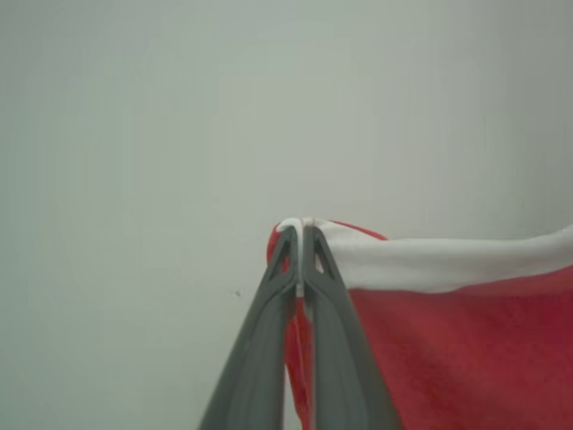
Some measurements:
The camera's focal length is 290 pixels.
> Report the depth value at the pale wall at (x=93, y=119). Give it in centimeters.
41.7cm, roughly.
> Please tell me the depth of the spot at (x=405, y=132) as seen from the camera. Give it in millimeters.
Its depth is about 549mm.
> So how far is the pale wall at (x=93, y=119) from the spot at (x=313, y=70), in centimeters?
roughly 34.5cm
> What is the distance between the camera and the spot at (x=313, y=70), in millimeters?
Roughly 495mm from the viewpoint.
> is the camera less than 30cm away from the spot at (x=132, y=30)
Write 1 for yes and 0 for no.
0
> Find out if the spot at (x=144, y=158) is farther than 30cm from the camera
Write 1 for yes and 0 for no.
1
